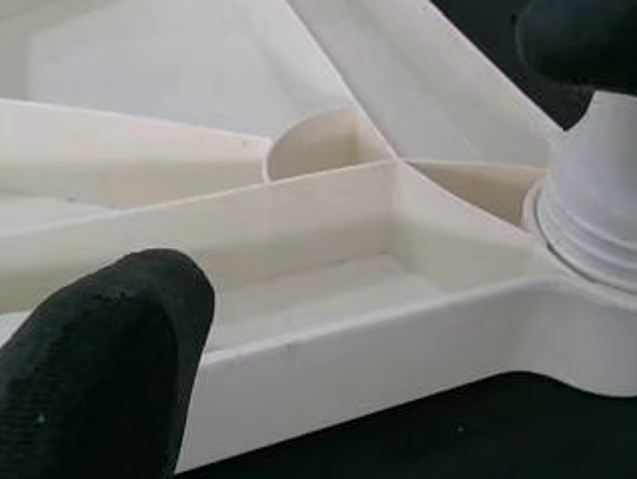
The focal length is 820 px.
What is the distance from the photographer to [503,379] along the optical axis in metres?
0.21

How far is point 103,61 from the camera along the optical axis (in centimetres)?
31.6

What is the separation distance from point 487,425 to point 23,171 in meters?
0.15

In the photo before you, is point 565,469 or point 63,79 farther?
point 63,79

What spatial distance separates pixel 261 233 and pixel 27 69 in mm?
150

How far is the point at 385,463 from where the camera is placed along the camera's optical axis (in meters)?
0.19

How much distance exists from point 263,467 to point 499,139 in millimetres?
127

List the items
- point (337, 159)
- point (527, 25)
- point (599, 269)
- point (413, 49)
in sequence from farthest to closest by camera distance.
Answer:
point (413, 49) > point (337, 159) > point (599, 269) > point (527, 25)

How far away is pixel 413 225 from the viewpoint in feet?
0.73

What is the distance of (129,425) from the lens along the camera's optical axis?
7.8 cm

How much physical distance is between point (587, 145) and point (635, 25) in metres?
0.07

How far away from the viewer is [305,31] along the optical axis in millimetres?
281

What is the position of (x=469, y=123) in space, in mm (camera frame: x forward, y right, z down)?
(273, 52, -40)

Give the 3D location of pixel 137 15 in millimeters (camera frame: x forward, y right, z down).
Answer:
(346, -77, -96)

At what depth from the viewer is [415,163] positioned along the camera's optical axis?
0.22 meters

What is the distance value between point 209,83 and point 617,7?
21.2 centimetres

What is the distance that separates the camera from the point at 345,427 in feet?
0.66

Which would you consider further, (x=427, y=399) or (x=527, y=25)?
(x=427, y=399)

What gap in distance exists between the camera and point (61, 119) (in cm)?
23.5

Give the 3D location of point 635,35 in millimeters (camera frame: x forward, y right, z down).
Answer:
(114, 47, -30)

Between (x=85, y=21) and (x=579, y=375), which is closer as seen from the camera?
(x=579, y=375)

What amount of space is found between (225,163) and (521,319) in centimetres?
9.4

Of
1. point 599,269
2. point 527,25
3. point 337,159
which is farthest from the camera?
point 337,159
